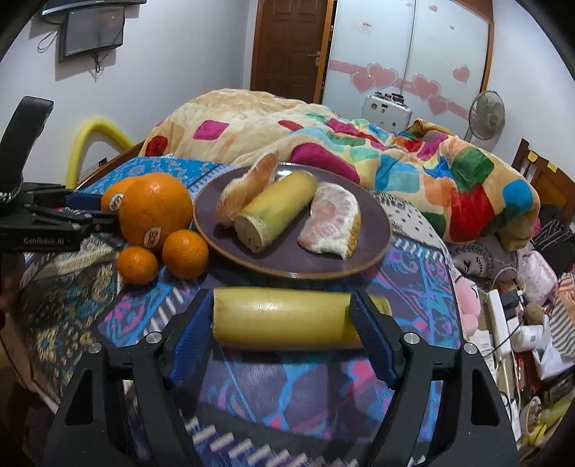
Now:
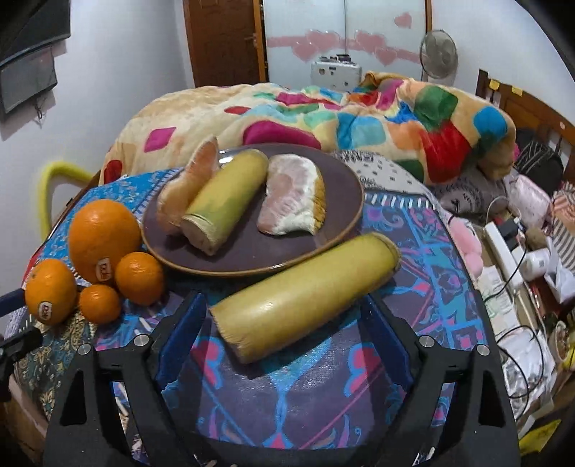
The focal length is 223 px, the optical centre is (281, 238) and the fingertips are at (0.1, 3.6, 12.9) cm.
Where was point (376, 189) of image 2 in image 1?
[402, 235]
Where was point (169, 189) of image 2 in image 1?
[233, 186]
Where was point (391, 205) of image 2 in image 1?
[411, 252]
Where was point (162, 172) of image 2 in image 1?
[212, 164]
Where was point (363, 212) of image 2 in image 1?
[386, 252]
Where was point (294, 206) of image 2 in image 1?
[333, 232]
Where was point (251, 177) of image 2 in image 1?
[302, 196]
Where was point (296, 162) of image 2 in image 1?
[341, 194]
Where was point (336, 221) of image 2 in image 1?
[364, 254]
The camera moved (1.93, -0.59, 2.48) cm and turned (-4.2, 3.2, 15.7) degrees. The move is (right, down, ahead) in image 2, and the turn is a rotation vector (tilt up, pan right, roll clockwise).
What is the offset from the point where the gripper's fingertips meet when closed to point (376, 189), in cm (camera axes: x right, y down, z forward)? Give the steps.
Match in image 1: (402, 235)
Lens distortion: too large to triangulate
Estimated depth ~ 19.7 cm
Right of the camera ~ 9.2 cm
Down from the camera ~ -4.7 cm
Offset = (right, down, depth) - fingertips = (9.2, -4.7, 19.7) - (0.1, 3.6, 12.9) = (9.1, -8.3, 6.8) cm
Between the fingers? no
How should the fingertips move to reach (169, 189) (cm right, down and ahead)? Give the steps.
Match in image 1: (233, 186)
Lens distortion: too large to triangulate
Estimated depth ~ 13.6 cm
Right of the camera ~ -7.6 cm
Down from the camera ~ -3.3 cm
Offset = (right, down, depth) - fingertips = (-7.6, -3.3, 13.6) - (0.1, 3.6, 12.9) = (-7.7, -6.9, 0.7) cm
Between the fingers? no
